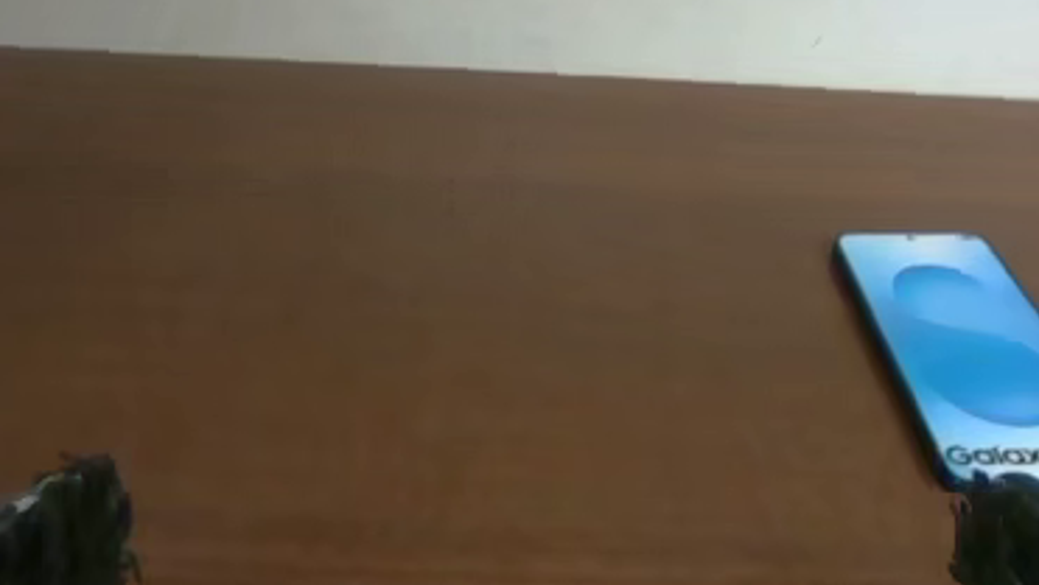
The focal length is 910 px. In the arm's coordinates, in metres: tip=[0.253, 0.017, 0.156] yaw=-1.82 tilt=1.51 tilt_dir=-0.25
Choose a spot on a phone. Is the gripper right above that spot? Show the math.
Phone: at (992, 359)
Spot straight below the gripper: below the image
Offset right in the image ≈ 0.180 m
Offset up in the image ≈ 0.219 m
Image right, in the arm's axes = (cos(yaw), sin(yaw)) = (cos(-1.82), sin(-1.82)) = (-0.247, -0.969)
Image up, in the arm's axes = (-sin(yaw), cos(yaw)) = (0.969, -0.247)
Move = offset right · image right + offset up · image up = 0.180 · (-0.247, -0.969) + 0.219 · (0.969, -0.247) = (0.168, -0.229) m
Target = tip + move = (0.253, 0.017) + (0.168, -0.229) = (0.421, -0.212) m
Length of the move = √(0.168² + (-0.229)²) = 0.284 m
Lined up (within 0.02 m)? 0.284 ≥ 0.02, so no
